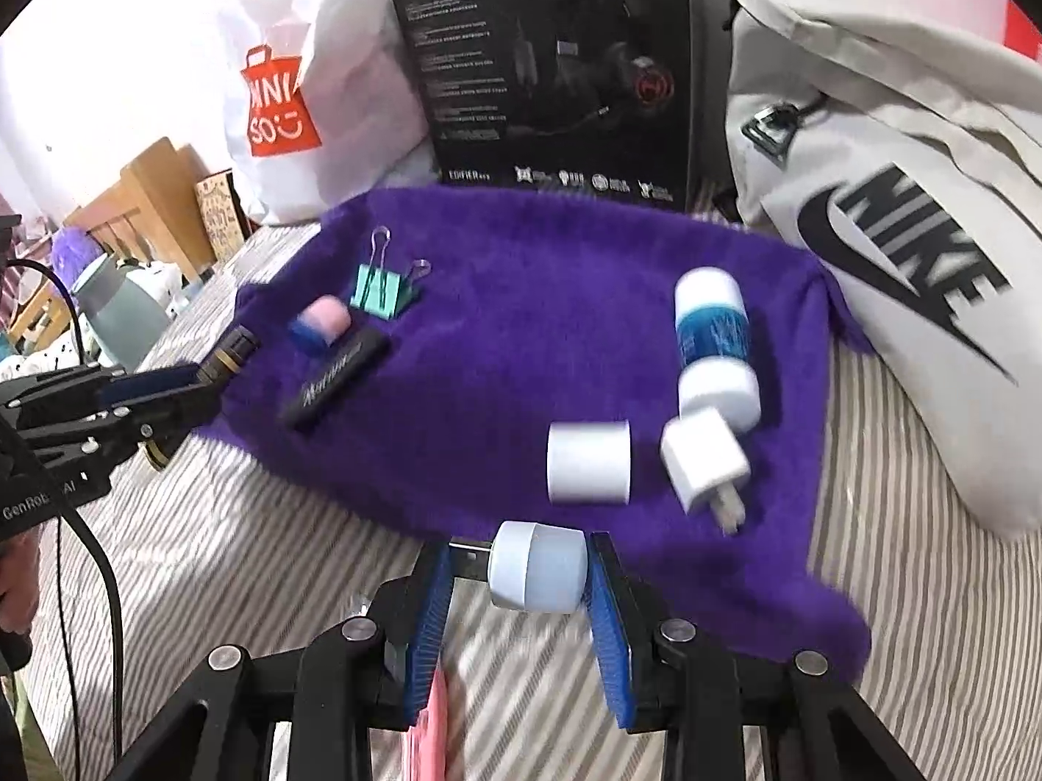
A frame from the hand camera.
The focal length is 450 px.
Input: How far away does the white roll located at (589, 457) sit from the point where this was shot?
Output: 6.5 inches
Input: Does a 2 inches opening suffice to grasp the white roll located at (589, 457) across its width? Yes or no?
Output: yes
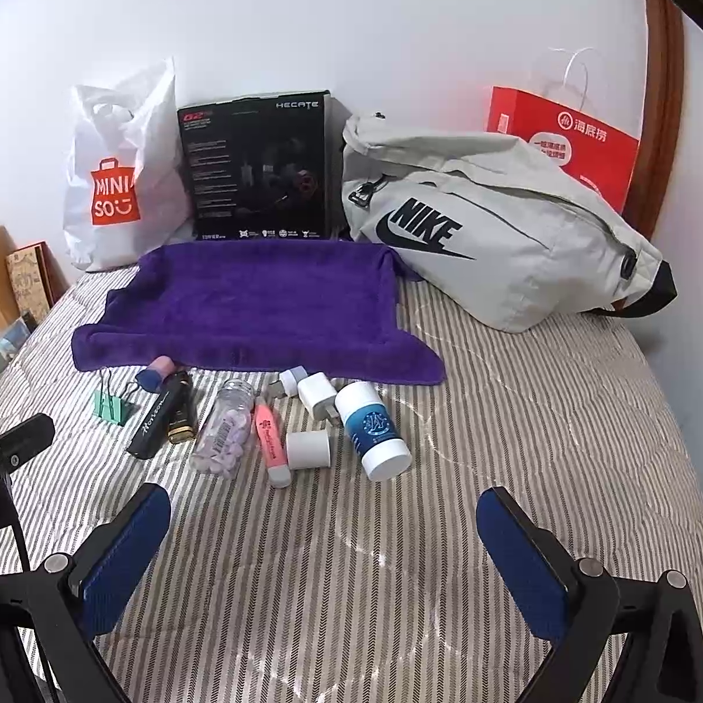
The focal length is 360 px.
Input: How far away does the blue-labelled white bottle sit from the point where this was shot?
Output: 9.8 inches
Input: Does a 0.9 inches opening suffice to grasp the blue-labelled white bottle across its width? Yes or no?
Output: no
